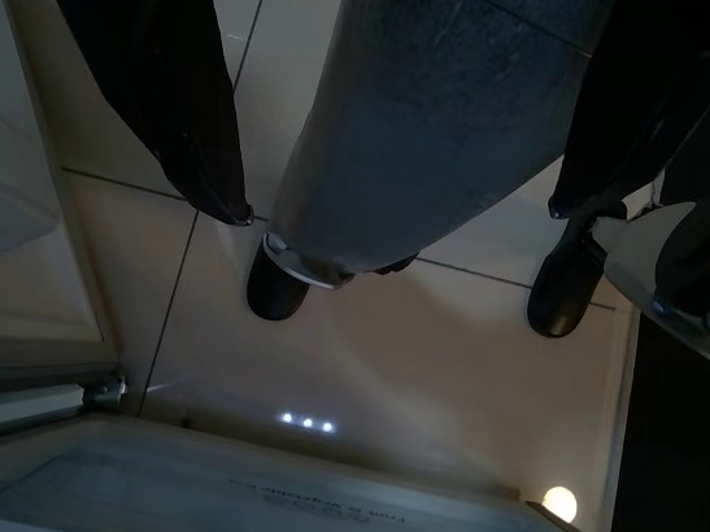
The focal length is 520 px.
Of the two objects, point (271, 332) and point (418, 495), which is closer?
point (418, 495)

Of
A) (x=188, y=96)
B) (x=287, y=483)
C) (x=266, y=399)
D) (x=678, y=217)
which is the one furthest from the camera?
(x=266, y=399)

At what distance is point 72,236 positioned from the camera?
1.674 ft

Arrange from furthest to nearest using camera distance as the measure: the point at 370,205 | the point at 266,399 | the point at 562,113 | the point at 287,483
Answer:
the point at 266,399 > the point at 287,483 > the point at 370,205 > the point at 562,113

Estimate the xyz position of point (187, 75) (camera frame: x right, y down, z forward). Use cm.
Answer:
(-2.5, -2.9, 7.9)

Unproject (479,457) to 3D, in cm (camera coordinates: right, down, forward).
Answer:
(14.6, 22.5, 59.1)

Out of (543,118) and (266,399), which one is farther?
(266,399)

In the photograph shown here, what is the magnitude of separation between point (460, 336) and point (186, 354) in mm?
318

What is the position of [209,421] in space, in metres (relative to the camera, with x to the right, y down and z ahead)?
(-0.163, 0.175, 0.568)

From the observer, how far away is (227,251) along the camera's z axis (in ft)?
1.964

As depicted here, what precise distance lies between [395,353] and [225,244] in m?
0.235

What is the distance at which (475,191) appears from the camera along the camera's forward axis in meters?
0.139

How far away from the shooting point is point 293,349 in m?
0.590

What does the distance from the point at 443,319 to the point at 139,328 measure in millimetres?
350

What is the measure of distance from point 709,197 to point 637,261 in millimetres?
83

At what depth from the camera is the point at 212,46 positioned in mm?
86

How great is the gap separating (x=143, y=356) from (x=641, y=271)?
50.1cm

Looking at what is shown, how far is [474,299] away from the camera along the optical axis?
2.029 feet

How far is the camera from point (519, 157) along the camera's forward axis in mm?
124

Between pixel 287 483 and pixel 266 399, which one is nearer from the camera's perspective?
pixel 287 483

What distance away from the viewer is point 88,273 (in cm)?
51.6

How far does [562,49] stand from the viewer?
0.097m

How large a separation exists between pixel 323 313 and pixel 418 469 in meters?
0.210
